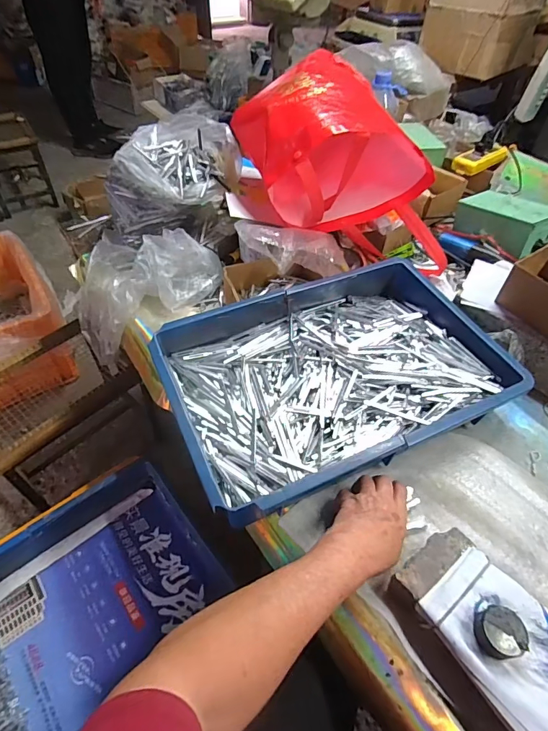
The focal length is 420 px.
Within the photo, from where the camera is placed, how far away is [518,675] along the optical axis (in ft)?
1.16

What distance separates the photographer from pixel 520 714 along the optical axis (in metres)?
0.34

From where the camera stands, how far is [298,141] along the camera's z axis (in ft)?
1.97

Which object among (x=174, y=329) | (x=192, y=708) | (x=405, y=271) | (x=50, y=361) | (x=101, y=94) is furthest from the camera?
(x=101, y=94)

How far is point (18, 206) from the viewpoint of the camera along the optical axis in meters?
1.71

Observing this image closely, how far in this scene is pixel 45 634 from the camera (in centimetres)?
61.4

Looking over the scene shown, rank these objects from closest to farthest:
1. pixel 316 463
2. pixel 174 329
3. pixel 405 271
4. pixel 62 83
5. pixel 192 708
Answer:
pixel 192 708 → pixel 316 463 → pixel 174 329 → pixel 405 271 → pixel 62 83

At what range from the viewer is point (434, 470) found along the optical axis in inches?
19.87

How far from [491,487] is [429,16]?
1.33 meters

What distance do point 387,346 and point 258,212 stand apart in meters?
0.36

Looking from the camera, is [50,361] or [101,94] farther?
[101,94]

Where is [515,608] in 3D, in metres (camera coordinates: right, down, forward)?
(0.224, 0.225, 0.387)

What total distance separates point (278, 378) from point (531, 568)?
356mm

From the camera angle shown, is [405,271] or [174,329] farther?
[405,271]

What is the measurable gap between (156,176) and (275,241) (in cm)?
24.0

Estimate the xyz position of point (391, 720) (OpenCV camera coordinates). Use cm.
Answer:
(10.9, 33.0, 38.7)

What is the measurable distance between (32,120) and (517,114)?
2.13 m

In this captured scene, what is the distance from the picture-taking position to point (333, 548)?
0.37 m

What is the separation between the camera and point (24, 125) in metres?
1.61

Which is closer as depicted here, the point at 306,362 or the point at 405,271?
the point at 306,362

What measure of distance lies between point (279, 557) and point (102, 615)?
337 millimetres

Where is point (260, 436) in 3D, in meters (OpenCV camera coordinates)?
(-0.016, 0.086, 0.506)

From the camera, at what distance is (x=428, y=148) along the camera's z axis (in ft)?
3.00
